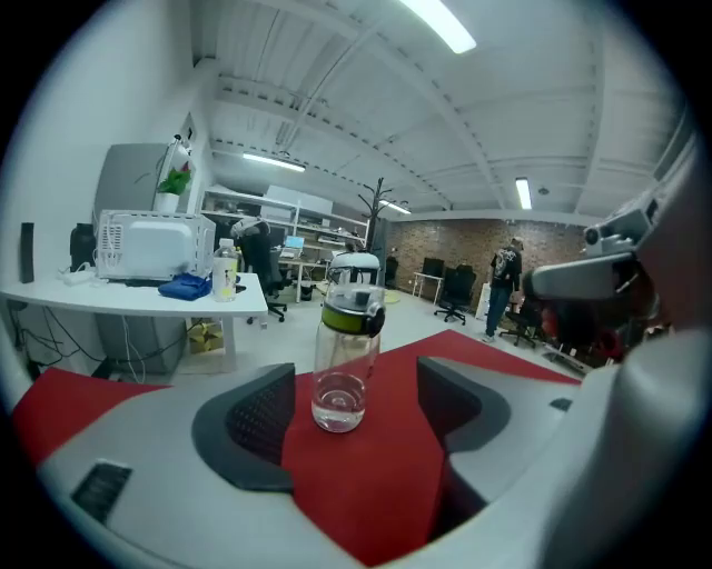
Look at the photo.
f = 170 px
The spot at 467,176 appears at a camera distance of 8.9 feet.
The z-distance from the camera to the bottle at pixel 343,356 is 0.5 feet.
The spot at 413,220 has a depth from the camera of 17.2 feet.
